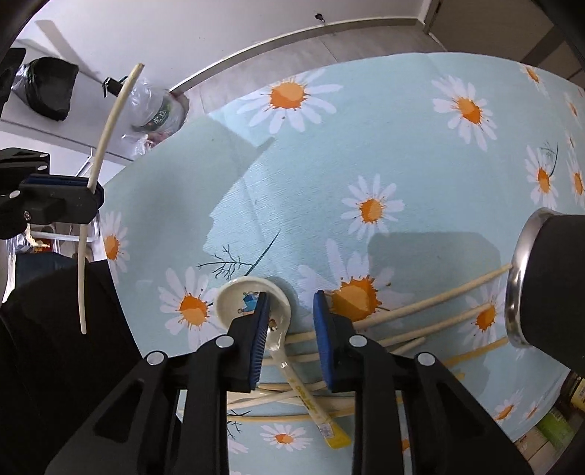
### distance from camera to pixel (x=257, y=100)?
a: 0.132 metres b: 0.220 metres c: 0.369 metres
a

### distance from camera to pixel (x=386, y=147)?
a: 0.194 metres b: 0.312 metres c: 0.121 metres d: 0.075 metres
c

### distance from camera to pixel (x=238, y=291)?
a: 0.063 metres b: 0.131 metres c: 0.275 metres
b

